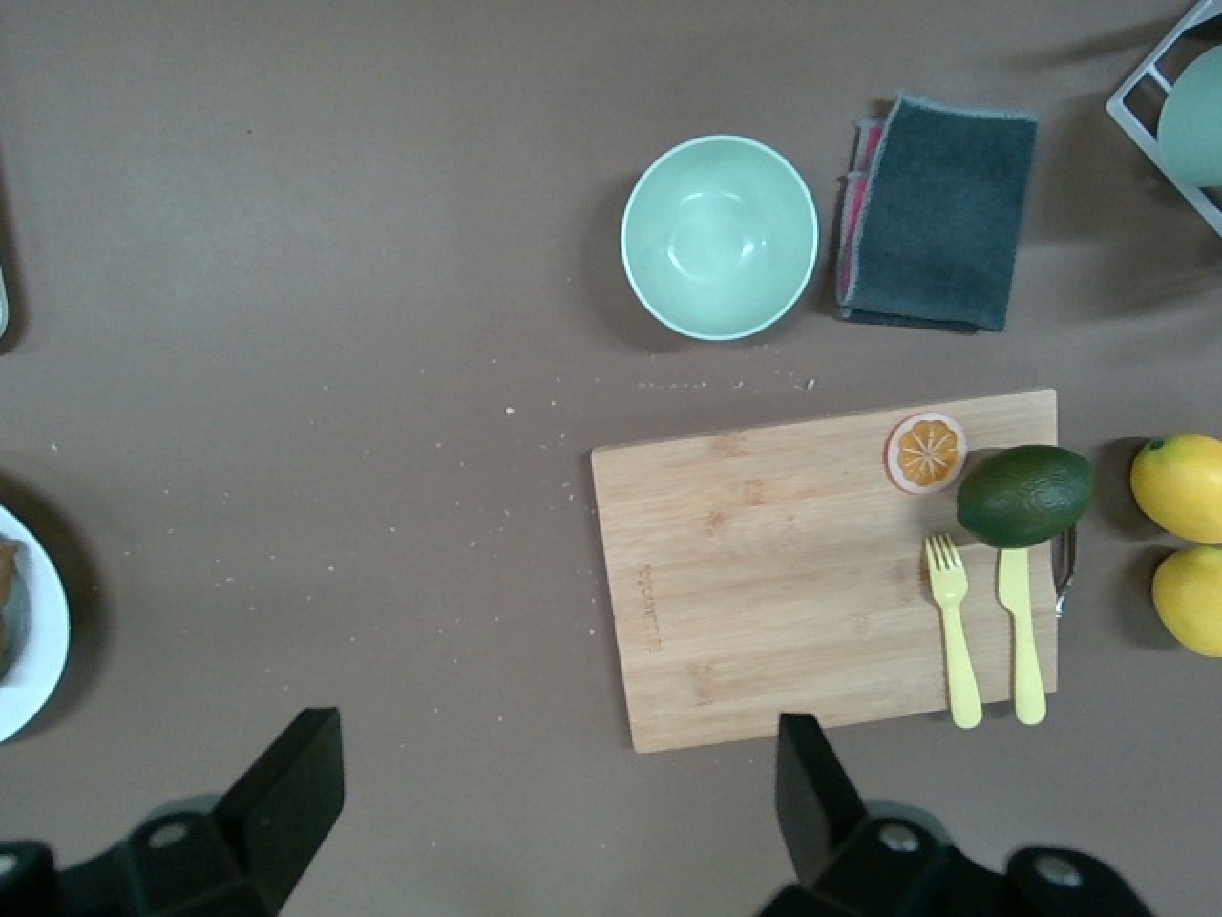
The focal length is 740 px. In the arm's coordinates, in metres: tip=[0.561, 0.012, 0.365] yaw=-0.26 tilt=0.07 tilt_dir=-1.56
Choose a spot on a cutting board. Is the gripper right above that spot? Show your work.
Cutting board: at (770, 581)
Where the gripper would land: (585, 450)
Error right in the picture: about 0.131 m
Error up in the picture: about -0.096 m
Picture right, in the arm's axes = (cos(yaw), sin(yaw)) = (cos(-0.26), sin(-0.26)) = (0.966, -0.257)
Picture up, in the arm's axes = (-sin(yaw), cos(yaw)) = (0.257, 0.966)
Move = error right * picture right + error up * picture up = 0.131 * (0.966, -0.257) + (-0.096) * (0.257, 0.966) = (0.102, -0.126) m
New position = tip + move = (0.561, 0.012) + (0.102, -0.126) = (0.663, -0.114) m
Length of the move = sqrt(0.102^2 + (-0.126)^2) = 0.162 m
Lined up (within 0.02 m)? 0.162 >= 0.02, so no
